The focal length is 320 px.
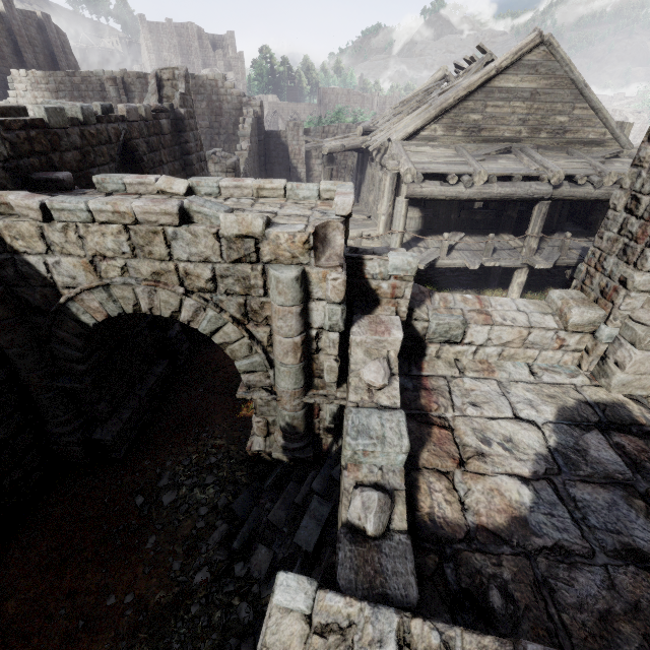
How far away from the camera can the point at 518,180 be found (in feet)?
33.1

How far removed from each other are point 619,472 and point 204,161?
1608 centimetres

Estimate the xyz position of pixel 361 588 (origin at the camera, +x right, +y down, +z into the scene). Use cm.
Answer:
(33, 244, 301)

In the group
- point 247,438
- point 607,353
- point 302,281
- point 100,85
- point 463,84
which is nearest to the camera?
point 302,281

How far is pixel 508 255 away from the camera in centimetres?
1117

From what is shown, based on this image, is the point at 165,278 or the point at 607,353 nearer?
the point at 165,278

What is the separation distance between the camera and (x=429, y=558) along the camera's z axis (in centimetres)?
350

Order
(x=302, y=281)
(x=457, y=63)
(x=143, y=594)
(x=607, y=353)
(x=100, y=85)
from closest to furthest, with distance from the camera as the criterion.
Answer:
(x=302, y=281), (x=143, y=594), (x=607, y=353), (x=457, y=63), (x=100, y=85)

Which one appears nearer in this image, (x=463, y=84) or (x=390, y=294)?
(x=390, y=294)

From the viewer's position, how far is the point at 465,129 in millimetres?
11414

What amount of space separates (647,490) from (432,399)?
280 centimetres

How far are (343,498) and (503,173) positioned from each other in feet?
34.6

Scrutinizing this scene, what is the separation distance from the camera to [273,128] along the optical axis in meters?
67.3

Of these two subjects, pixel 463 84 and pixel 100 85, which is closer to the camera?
pixel 463 84

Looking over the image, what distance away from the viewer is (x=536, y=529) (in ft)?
12.3

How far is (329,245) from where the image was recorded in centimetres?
444

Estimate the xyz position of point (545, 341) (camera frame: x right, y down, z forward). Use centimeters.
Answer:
(409, 31, 601)

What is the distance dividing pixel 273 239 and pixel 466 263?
853cm

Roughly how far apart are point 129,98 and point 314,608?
31.8 meters

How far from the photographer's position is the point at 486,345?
20.2 ft

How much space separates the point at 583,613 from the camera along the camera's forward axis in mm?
3123

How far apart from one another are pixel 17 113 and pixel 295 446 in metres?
7.93

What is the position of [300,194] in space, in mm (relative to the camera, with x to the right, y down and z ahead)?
(-423, -2218, 5523)
